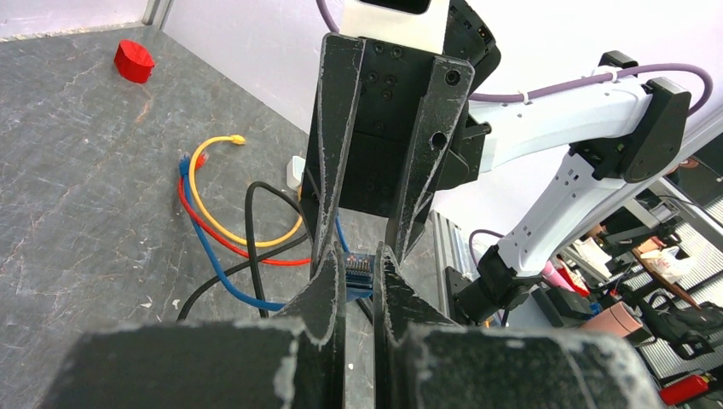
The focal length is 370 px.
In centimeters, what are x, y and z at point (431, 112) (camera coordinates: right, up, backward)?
(3.3, 4.7, -18.8)

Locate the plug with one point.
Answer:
(361, 272)

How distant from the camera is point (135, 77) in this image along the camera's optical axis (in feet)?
1.790

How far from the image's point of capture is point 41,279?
296 mm

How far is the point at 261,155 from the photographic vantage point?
619 mm

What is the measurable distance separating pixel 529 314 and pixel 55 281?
839 mm

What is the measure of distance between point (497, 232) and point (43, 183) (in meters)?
0.868

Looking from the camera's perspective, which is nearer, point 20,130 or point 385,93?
point 385,93

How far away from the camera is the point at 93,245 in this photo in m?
0.341

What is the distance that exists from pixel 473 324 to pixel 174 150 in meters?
0.540

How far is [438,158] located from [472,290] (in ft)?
1.652

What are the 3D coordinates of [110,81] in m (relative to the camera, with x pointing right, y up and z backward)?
(-0.362, 0.176, -0.515)

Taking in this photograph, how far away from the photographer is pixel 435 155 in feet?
0.611

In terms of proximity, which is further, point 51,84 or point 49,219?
point 51,84

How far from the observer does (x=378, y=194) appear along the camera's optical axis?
0.753 feet

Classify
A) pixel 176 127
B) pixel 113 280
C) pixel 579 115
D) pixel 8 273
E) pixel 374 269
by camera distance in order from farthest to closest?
pixel 176 127 > pixel 579 115 > pixel 113 280 > pixel 8 273 > pixel 374 269

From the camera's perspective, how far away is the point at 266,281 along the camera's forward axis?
1.439 feet

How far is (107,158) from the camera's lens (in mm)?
420
